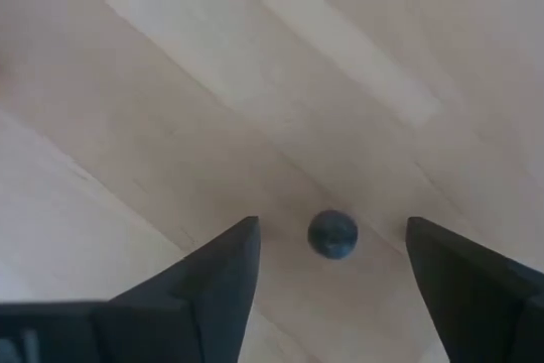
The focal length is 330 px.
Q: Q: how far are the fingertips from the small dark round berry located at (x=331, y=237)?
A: 0.3 cm.
